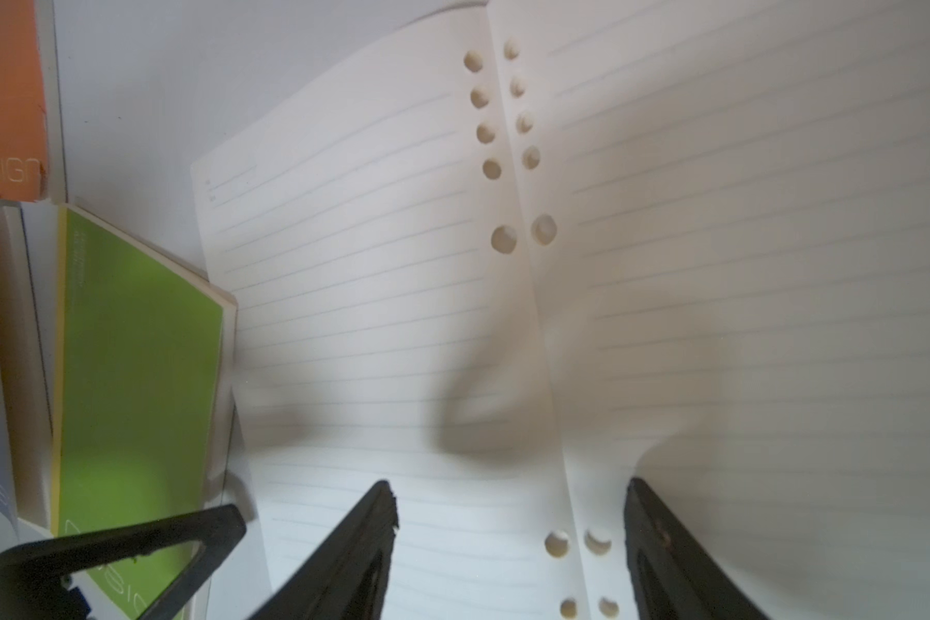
Input: In the wrist view, how should the gripper be shifted to sit in line with the lined page at (353, 207) (meters)?
Output: Left by 0.053 meters / up by 0.062 meters
Input: Report the green notebook at (146, 324)'s offset above or below the gripper's aim line in the gripper frame. Report lengths in meters.
Output: Up by 0.005 meters
Input: What lateral correction lines the TCP up with the green notebook at (146, 324) (meters)?
Output: Left by 0.174 meters
Input: Forward gap along the gripper's axis between gripper tips and the lined page at (353, 207) (meters)?
Output: 0.062 meters
